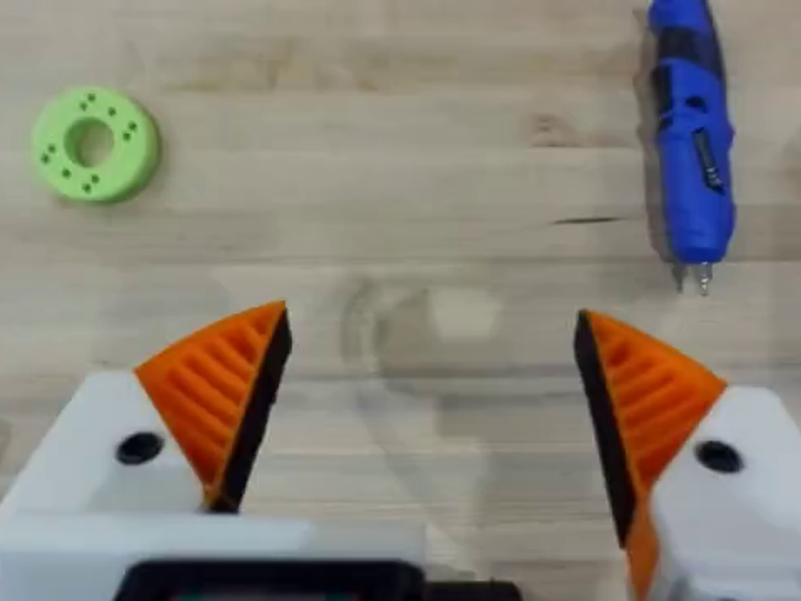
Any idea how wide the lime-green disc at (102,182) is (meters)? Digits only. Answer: 0.092
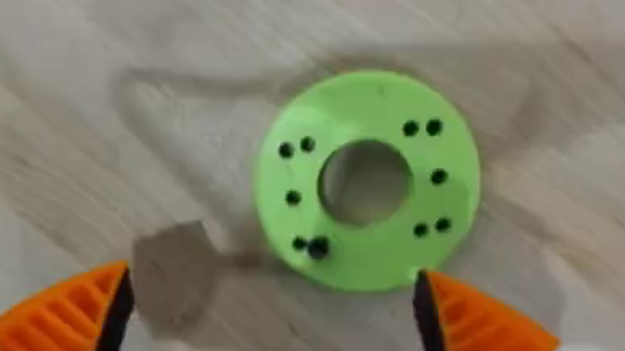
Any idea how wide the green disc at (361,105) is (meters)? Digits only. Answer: 0.087
